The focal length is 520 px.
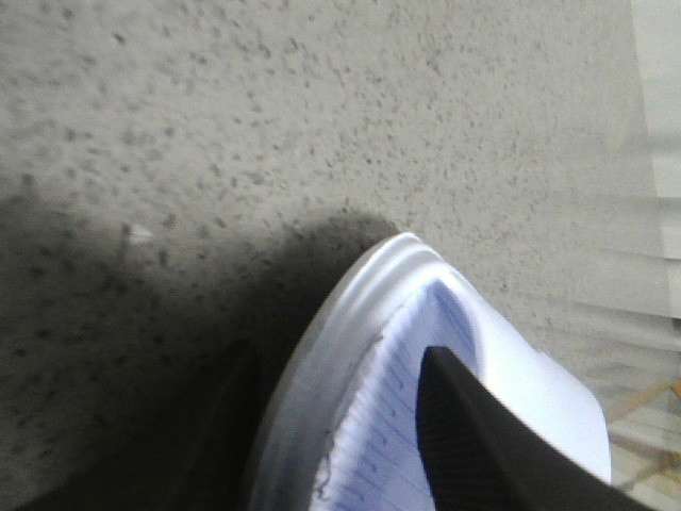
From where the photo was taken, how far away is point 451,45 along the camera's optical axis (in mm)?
187

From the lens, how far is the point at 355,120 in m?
0.15

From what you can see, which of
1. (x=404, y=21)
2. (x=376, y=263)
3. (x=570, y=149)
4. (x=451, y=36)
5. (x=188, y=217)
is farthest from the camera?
(x=570, y=149)

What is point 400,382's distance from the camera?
0.460 ft

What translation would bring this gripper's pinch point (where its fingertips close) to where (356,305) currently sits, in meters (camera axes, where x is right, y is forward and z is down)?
(0.004, 0.009, -0.016)

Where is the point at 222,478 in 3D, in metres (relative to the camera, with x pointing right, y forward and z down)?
(-0.019, 0.087, 0.040)

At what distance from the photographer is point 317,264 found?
5.72 inches

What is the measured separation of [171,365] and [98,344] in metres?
0.02

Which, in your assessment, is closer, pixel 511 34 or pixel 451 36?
pixel 451 36

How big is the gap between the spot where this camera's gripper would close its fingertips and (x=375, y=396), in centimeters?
2.0

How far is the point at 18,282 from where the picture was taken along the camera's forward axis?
0.290 ft

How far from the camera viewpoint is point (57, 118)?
9.0 cm

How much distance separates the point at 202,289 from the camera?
0.12 meters

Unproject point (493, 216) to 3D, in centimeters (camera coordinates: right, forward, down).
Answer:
(6.7, 23.0, -0.8)

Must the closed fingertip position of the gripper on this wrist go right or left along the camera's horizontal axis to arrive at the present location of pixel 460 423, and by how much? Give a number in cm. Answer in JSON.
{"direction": "right", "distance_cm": 2.0}

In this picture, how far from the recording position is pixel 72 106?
0.302 feet

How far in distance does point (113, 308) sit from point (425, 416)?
2.60 inches

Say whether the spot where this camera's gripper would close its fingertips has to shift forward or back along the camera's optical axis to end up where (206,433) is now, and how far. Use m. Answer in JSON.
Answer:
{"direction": "back", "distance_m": 0.039}

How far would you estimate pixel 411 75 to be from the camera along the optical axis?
0.17 meters

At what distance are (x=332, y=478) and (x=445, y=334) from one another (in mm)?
54

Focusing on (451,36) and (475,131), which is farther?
(475,131)

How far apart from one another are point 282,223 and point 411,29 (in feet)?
0.26

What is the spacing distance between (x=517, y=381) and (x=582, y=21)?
0.709 ft

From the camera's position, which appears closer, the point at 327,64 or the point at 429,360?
the point at 429,360

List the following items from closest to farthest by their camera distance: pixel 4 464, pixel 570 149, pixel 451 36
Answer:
pixel 4 464, pixel 451 36, pixel 570 149

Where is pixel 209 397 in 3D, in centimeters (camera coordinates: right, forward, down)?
(-2.2, 8.7, 2.7)

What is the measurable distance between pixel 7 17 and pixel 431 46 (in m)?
0.13
